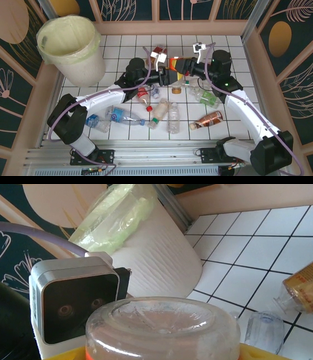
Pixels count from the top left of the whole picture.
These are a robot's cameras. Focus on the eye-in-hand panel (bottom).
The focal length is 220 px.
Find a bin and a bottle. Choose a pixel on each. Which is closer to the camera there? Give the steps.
Bin: at (145, 252), depth ≈ 49.4 cm
Bottle: at (162, 352), depth ≈ 6.1 cm
Comparison: 6.1 < 49.4
Answer: bottle
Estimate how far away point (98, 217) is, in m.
0.66
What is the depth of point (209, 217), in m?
0.79
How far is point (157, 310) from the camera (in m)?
0.09
